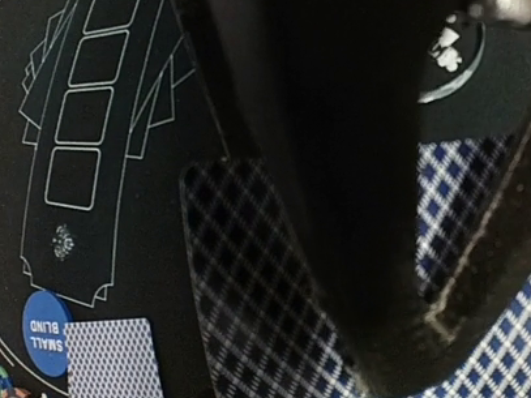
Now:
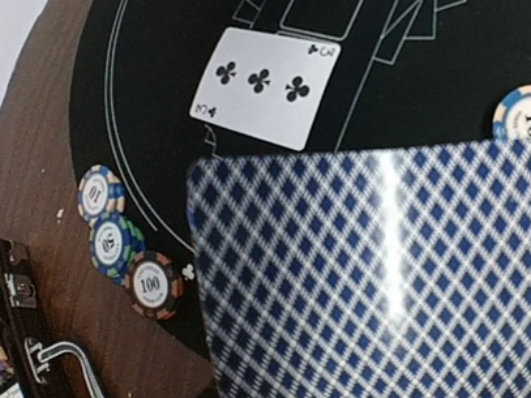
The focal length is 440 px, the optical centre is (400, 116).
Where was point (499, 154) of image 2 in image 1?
moved
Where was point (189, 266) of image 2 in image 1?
[43, 396]
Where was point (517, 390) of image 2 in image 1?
moved
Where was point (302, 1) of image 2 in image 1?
[68, 113]
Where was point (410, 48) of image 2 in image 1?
[155, 136]
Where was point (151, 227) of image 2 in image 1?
[9, 363]
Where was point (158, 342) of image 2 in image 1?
out of view
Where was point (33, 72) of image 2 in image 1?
out of view
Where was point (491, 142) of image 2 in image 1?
moved
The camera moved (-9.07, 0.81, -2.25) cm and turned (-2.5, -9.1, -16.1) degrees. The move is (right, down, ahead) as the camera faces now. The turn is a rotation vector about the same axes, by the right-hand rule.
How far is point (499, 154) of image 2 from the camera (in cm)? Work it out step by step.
Same point in image 1: it moved, so can't triangulate
Estimated depth ≈ 6.7 cm
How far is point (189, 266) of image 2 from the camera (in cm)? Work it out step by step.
Same point in image 1: (43, 396)
Lens distortion: too large to triangulate
Estimated depth ≈ 21.7 cm
